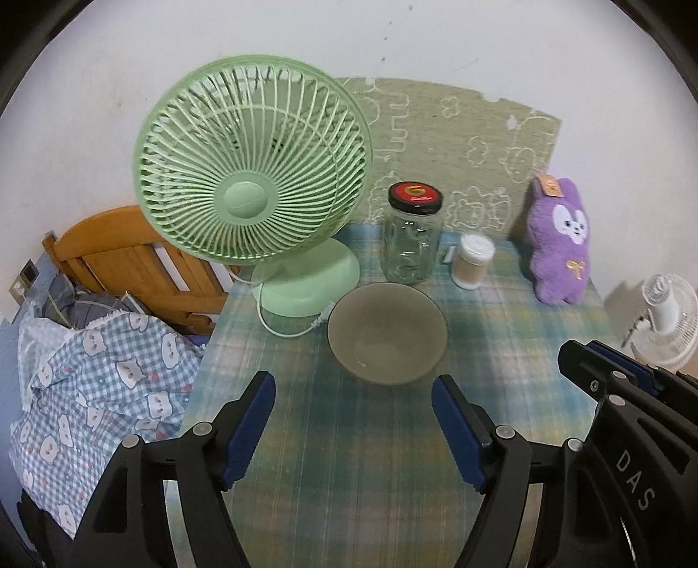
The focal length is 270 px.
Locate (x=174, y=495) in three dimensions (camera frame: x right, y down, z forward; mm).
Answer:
(-209, 225, 202)

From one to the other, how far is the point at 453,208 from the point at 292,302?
32.0 centimetres

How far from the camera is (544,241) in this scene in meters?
0.35

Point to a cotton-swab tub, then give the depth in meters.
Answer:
[473, 261], 0.351 meters

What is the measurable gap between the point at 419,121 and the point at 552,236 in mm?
275

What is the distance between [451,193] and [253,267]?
364 mm

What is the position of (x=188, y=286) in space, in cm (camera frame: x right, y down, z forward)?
(-43.4, -4.7, 61.5)

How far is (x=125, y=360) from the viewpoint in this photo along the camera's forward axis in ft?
1.75

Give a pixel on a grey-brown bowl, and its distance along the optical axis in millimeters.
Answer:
(388, 331), 317 millimeters

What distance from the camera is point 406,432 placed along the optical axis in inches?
10.44

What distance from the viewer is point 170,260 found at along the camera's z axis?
1.831ft

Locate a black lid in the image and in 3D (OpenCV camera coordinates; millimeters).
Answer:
(415, 199), at (78, -129, 305)

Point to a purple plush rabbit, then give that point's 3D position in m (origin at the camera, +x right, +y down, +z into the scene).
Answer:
(560,244), at (0.331, -0.095, 0.324)

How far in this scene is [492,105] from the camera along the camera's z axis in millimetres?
278

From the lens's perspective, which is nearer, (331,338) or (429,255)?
(331,338)

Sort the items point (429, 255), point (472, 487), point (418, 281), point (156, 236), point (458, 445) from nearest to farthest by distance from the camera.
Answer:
point (458, 445), point (472, 487), point (429, 255), point (418, 281), point (156, 236)

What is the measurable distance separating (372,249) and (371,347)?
0.20m

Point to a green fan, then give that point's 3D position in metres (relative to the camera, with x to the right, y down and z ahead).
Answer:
(251, 174), at (-0.072, -0.093, 0.167)

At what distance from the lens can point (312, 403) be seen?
29.0 centimetres

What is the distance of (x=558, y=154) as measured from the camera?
0.996 ft

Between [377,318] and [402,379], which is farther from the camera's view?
[377,318]

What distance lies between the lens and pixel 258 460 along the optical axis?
246 mm
